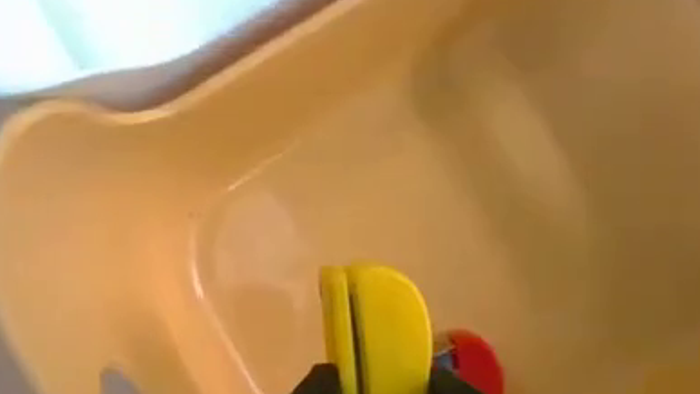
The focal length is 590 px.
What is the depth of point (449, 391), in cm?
9.2
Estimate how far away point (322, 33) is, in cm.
13.4
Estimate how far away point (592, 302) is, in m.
0.17
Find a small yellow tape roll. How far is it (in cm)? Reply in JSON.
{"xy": [373, 376], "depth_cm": 9.7}
